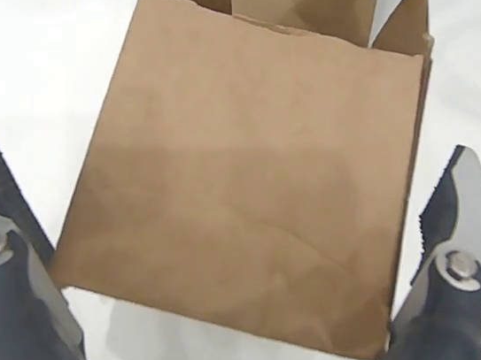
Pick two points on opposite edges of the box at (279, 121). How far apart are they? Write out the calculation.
Real size ≈ 7.9 cm
Opposite edges: (111, 80), (413, 155)
Size in the image = √((413 − 111)² + (155 − 80)²) = 311 px
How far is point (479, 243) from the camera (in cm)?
8.9
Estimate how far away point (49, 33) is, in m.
0.20
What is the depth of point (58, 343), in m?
0.07
